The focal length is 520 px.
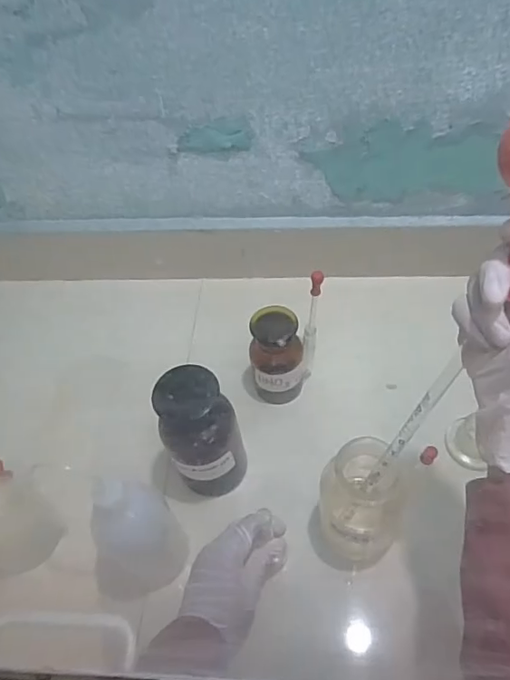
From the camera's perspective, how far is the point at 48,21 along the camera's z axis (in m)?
0.59

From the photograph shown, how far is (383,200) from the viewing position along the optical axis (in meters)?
0.73

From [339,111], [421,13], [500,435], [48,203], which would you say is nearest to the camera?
[500,435]

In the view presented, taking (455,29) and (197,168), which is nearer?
(455,29)

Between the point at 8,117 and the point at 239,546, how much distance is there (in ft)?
1.97

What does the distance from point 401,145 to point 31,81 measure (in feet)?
1.51

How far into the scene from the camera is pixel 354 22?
1.826ft

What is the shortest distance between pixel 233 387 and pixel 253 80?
383 mm

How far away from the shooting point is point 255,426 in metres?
0.66

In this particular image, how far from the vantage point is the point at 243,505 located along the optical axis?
24.24 inches

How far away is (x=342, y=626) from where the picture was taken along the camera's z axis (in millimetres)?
530

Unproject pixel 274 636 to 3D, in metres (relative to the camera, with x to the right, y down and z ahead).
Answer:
(0.020, 0.305, 0.523)

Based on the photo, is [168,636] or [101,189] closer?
[168,636]

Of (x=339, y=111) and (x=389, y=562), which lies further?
(x=339, y=111)

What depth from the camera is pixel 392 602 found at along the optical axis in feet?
1.76

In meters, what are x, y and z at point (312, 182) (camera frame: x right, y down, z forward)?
(0.080, -0.218, 0.719)

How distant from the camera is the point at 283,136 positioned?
2.186 ft

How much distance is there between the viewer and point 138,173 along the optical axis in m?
0.73

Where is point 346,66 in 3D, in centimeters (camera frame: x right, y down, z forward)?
(10.5, -31.2, 59.4)

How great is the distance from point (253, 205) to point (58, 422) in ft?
1.35

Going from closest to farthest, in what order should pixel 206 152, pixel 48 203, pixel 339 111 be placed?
pixel 339 111 < pixel 206 152 < pixel 48 203

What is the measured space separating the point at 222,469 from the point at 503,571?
0.30 meters

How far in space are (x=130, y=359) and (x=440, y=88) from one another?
1.795 feet
